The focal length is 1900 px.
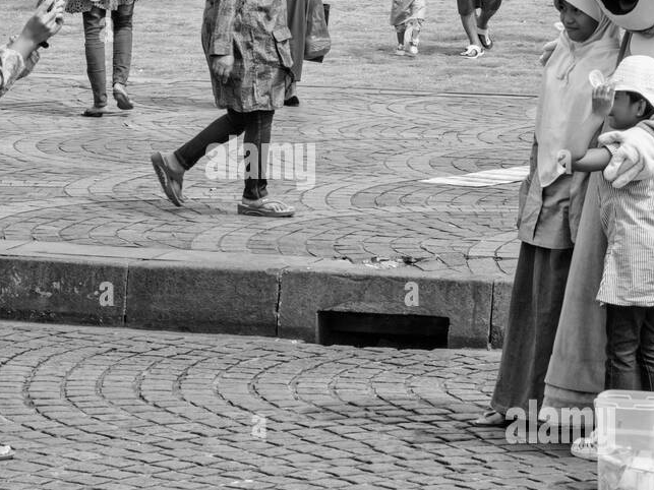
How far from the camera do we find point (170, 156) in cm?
882

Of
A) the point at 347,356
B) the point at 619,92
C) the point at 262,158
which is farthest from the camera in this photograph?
the point at 262,158

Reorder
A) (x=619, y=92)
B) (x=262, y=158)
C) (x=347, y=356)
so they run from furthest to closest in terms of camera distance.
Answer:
(x=262, y=158) > (x=347, y=356) > (x=619, y=92)

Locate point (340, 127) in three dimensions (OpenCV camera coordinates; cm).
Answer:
(8, -71, 1150)

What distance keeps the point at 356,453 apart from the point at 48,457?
91cm

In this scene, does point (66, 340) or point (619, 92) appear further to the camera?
point (66, 340)

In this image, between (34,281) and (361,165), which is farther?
(361,165)

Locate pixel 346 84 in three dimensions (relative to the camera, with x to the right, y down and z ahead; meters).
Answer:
(0.14, -1.16, 13.75)

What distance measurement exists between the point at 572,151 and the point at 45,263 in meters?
2.64

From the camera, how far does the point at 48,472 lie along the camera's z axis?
545 centimetres

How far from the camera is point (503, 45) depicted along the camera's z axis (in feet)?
52.8

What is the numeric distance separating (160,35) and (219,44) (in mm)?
8161

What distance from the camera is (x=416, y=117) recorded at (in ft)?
39.4

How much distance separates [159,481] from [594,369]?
4.47ft

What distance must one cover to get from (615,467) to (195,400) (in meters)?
1.63

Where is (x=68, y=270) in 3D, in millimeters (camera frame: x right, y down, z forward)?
(-1032, 104, 7569)

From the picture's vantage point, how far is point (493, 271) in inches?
293

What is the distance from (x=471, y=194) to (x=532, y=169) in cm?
329

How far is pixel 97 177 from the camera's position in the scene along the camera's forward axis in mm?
9718

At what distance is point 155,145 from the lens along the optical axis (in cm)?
1071

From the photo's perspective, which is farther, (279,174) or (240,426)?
(279,174)

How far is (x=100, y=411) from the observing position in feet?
20.2

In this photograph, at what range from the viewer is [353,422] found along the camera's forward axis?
609 cm
